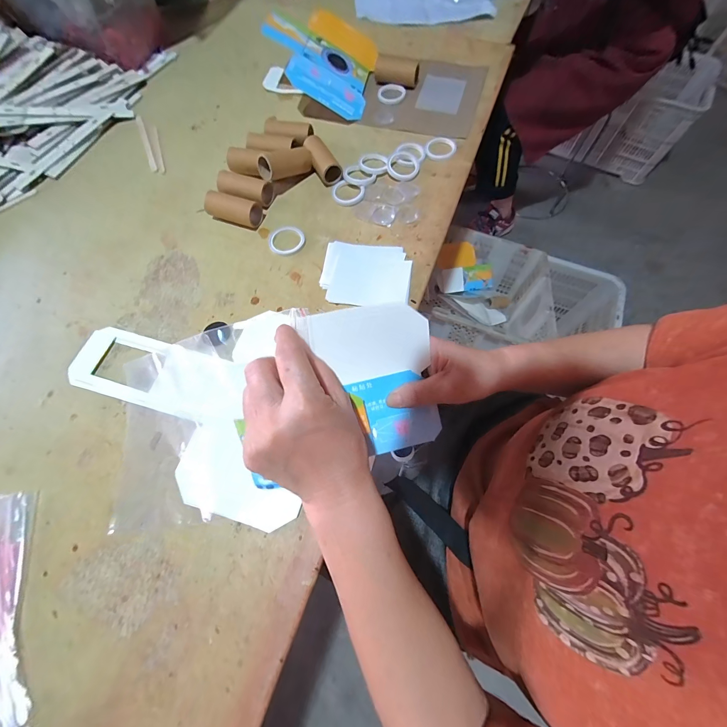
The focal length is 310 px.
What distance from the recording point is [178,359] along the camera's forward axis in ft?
1.155

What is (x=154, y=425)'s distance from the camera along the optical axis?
32.9 cm

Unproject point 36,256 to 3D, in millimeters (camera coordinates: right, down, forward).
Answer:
(-446, -146, 421)

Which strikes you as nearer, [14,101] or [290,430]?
[290,430]

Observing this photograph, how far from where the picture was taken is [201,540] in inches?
11.36

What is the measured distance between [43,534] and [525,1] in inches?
48.95

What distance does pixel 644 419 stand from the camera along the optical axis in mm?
229

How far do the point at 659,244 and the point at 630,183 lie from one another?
0.349 m

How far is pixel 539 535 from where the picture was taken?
25.3 centimetres

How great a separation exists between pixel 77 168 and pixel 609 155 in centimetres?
202.0

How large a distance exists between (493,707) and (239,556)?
234 millimetres

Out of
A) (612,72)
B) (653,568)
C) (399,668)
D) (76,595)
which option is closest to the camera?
(653,568)

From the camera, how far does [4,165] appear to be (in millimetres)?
468

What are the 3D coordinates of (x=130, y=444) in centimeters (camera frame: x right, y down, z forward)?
(-24.4, 8.5, 32.3)

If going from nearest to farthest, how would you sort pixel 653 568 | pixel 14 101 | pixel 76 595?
1. pixel 653 568
2. pixel 76 595
3. pixel 14 101

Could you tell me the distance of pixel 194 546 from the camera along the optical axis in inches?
11.33

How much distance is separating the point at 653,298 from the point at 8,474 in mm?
1919

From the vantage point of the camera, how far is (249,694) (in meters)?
0.246

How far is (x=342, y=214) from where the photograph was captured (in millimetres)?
438

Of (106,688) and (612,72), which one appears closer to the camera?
(106,688)

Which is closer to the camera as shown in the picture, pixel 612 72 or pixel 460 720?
pixel 460 720

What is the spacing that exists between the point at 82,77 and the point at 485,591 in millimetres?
959

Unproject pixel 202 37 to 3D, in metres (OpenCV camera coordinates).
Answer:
(-0.332, -0.674, 0.638)
